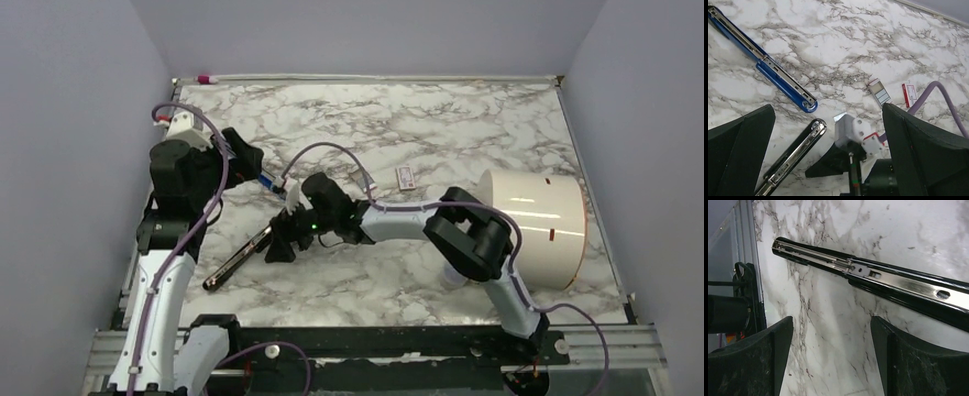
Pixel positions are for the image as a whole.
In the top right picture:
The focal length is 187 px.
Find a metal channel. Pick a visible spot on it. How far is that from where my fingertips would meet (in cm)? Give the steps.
Where the fingertips would meet: pixel (828, 107), depth: about 14.9 cm
Metal channel: pixel (769, 63), depth: about 36.8 cm
Forward = object depth - fingertip depth = 36.8 - 14.9 = 21.9 cm
Right of the fingertips: about -12.7 cm
Down from the fingertips: about -6.1 cm
Total distance = sqrt(forward^2 + right^2 + down^2) = sqrt(21.9^2 + (-12.7)^2 + (-6.1)^2) = 26.0 cm
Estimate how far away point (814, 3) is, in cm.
49.3
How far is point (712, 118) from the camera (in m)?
0.323
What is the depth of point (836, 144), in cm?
22.7
